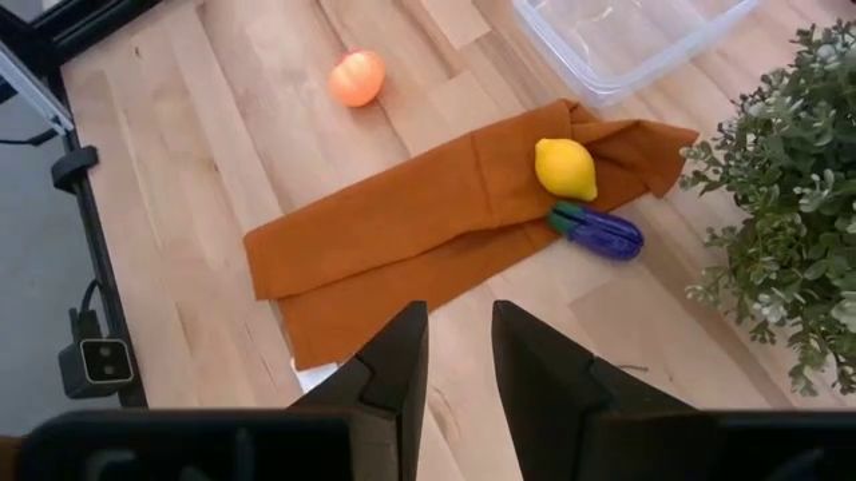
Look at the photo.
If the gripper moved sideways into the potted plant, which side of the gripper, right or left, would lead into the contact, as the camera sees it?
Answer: right
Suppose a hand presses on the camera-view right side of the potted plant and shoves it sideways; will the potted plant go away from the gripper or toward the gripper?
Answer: toward the gripper
